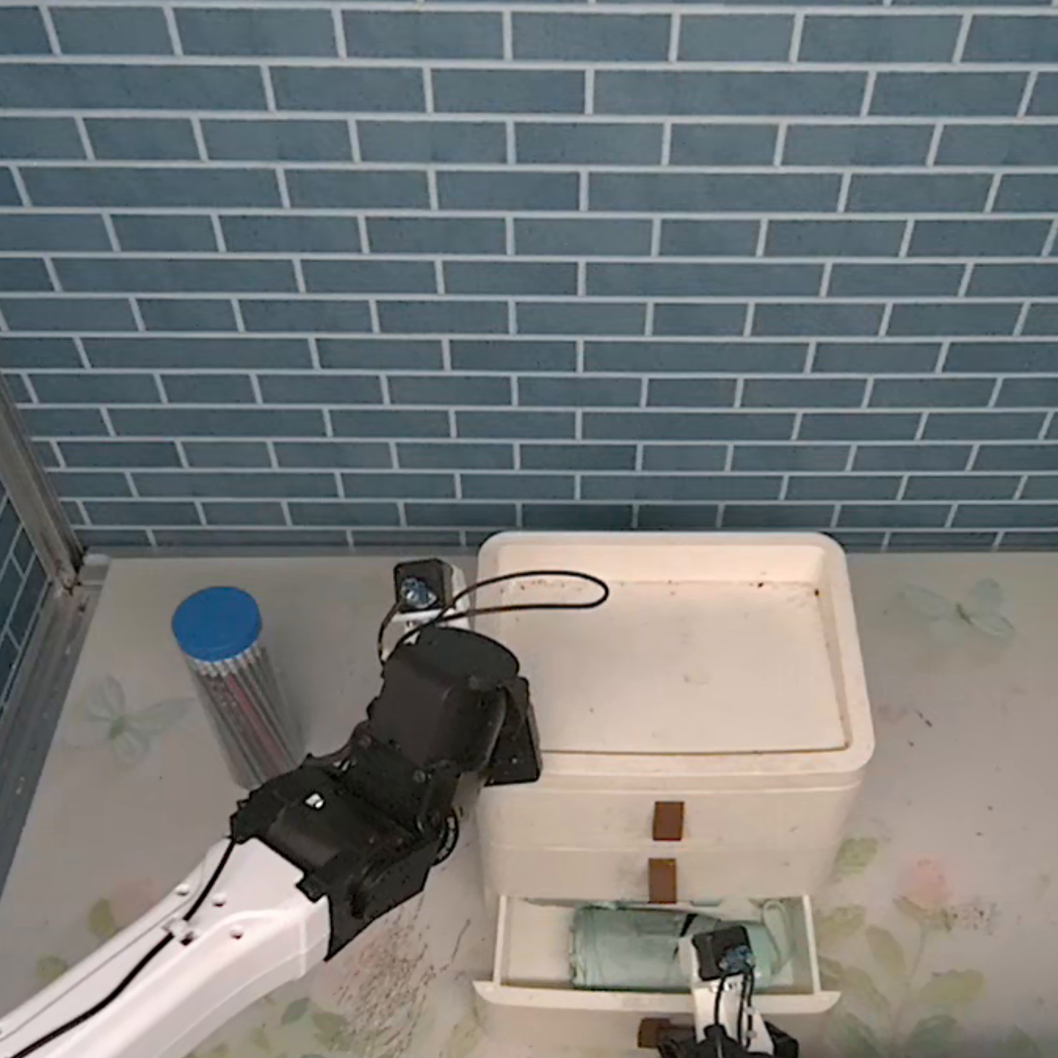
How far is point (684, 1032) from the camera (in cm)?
79.3
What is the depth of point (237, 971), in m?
0.502
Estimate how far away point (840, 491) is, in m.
1.213
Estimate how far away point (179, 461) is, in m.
1.184
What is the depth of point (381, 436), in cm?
115.9
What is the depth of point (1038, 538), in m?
1.274
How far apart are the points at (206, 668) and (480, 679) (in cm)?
40.4
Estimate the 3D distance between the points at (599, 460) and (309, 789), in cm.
69.3
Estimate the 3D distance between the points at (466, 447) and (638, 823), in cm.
51.7
